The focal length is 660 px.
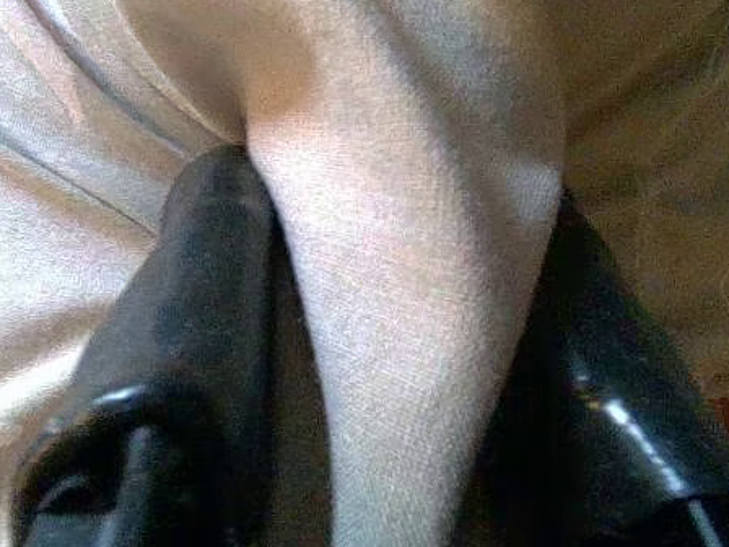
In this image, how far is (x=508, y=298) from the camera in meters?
0.056

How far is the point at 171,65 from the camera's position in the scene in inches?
2.81

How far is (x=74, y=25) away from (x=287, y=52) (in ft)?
0.123

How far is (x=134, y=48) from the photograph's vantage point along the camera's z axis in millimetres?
74

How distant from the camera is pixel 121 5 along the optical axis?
0.068 metres

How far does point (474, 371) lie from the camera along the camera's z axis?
5.4cm

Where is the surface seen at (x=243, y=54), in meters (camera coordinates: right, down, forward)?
(-0.012, -0.021, 0.063)

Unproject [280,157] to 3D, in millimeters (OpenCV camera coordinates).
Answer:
(-8, -11, 61)

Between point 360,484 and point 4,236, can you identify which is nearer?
point 360,484

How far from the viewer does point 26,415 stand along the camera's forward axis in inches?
3.57

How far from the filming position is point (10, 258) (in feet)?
0.293

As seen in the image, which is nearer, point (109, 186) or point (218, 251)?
point (218, 251)

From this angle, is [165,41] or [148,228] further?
[148,228]

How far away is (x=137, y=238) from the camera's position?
0.089 m

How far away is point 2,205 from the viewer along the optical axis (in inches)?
3.54

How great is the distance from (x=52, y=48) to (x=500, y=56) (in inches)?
2.40

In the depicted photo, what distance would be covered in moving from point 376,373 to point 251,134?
0.092 feet

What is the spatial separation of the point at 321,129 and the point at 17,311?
0.056 m

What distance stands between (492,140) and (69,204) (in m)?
0.062

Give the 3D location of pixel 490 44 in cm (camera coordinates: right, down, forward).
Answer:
(1.1, -1.9, 5.5)

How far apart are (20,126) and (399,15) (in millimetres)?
60
